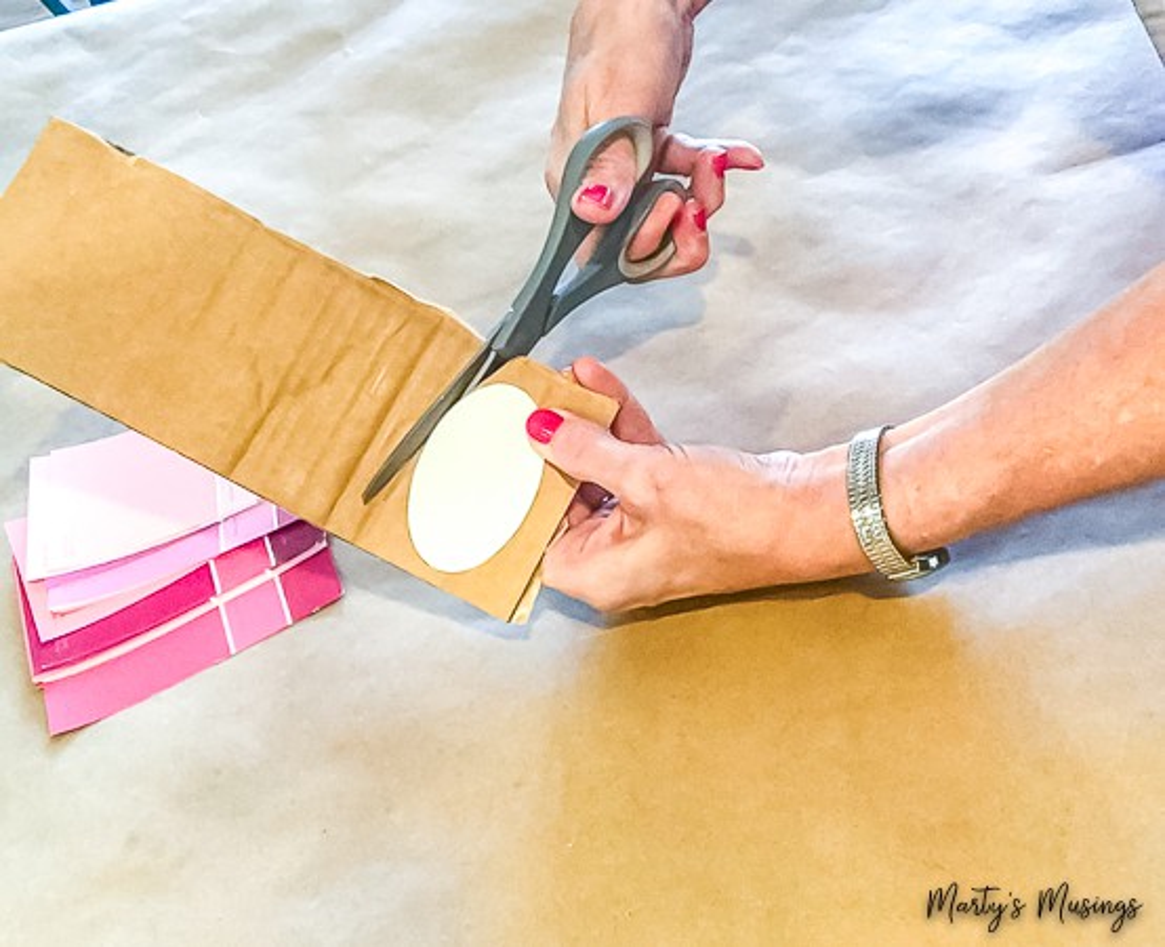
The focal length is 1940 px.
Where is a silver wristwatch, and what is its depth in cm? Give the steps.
Pixel: (875, 516)
Edge pixels: (850, 442), (907, 577)
Span in the image = √((907 - 850)² + (577 - 442)²) = 147 px
True span ≈ 6.3 cm
Distance = focal length × true span / span in the image = 1940 × 6.3 / 147 = 83.1 cm
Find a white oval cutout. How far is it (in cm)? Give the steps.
Pixel: (474, 480)
Edge pixels: (440, 571), (509, 386)
Span in the image = √((509 - 440)² + (571 - 386)²) = 197 px
True span ≈ 8.5 cm
Distance = focal length × true span / span in the image = 1940 × 8.5 / 197 = 83.7 cm
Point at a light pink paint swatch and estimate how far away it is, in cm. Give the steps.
Pixel: (158, 562)
Edge pixels: (49, 605), (287, 512)
Span in the image = √((287 - 49)² + (605 - 512)²) = 256 px
True span ≈ 12.0 cm
Distance = focal length × true span / span in the image = 1940 × 12.0 / 256 = 90.9 cm
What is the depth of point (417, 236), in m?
1.083
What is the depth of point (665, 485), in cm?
84.4
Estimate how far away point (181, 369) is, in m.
0.821
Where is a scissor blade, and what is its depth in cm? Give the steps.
Pixel: (432, 419)
Edge pixels: (362, 497), (493, 350)
Span in the image = √((493 - 362)² + (497 - 350)²) = 197 px
True span ≈ 8.5 cm
Distance = focal length × true span / span in the image = 1940 × 8.5 / 197 = 83.7 cm
